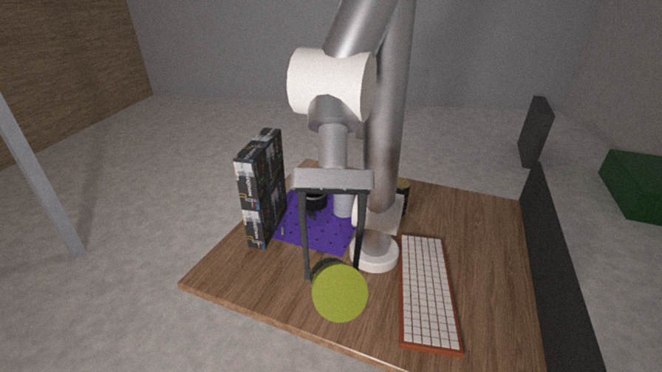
Please tell me whether the bottle at pixel (x=338, y=290) or the box at pixel (x=261, y=186) is farther from the camera. -> the box
The box at pixel (x=261, y=186) to the keyboard at pixel (x=426, y=298), how far? Measure in centimetres. -> ~50 cm
Tell me the distance between the spot at (x=413, y=367) and the bottle at pixel (x=338, y=290). Measure in centimetres. -> ~42 cm
How much more distant than the spot at (x=309, y=315) is the spot at (x=235, y=322)? Measure in centimetres. -> ~76 cm
Compute the depth of the keyboard at pixel (x=426, y=298) in camera coordinates. Measure in centimetres. -> ~77 cm
Tell me the distance from the camera to the spot at (x=413, y=367). Measure in centimetres. -> ~64 cm
What's the camera depth reading for the spot at (x=363, y=264)? Measure in centimetres. -> ~84 cm
